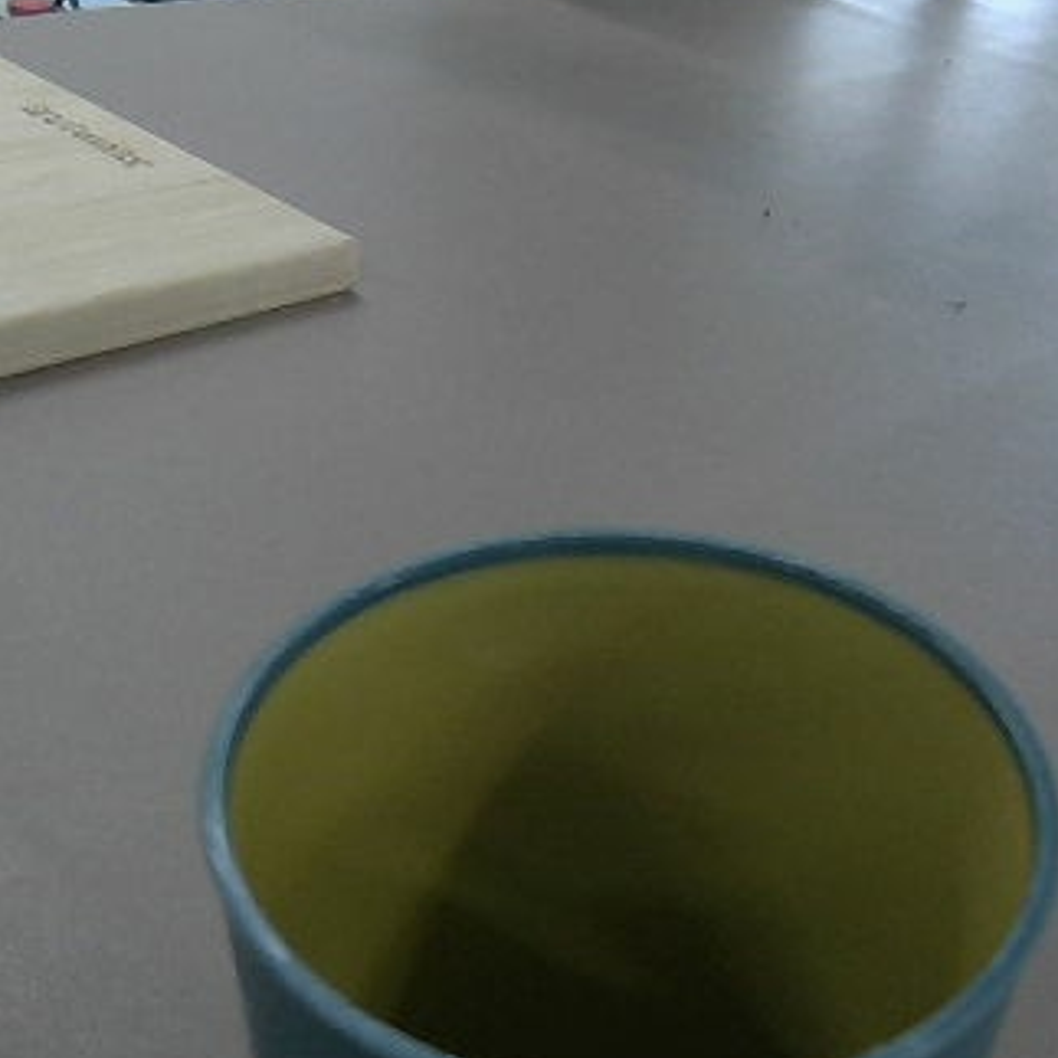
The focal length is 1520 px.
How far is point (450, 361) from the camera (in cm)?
45.9
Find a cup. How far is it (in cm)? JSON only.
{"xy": [633, 853], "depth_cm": 19.9}
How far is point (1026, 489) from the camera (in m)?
0.435
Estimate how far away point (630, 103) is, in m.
0.713
